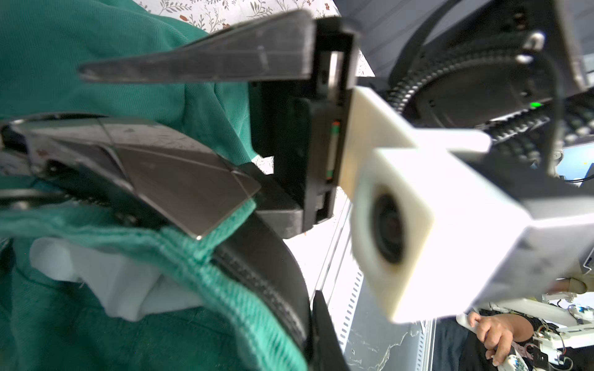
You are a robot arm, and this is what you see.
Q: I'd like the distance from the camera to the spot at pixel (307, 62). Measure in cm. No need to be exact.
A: around 8 cm
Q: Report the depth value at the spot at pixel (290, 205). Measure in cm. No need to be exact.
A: around 11 cm
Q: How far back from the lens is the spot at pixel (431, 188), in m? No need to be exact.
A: around 0.05 m
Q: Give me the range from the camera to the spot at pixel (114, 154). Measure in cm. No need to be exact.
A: around 6 cm
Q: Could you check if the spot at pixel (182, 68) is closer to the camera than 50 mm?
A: no
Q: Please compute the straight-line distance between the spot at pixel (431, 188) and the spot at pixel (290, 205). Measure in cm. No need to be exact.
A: around 7 cm
